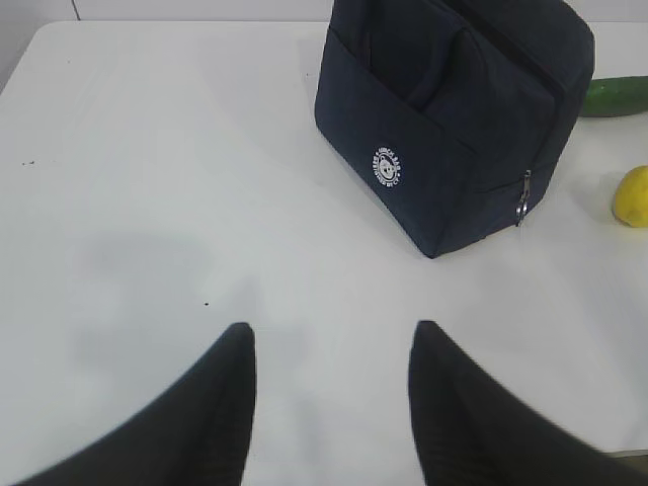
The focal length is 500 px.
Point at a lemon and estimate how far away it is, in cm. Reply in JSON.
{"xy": [633, 195], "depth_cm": 46.1}
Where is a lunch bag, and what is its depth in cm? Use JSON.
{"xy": [446, 122], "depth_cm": 36.4}
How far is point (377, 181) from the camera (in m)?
0.453
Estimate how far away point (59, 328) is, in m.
0.378
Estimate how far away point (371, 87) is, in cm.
41.4
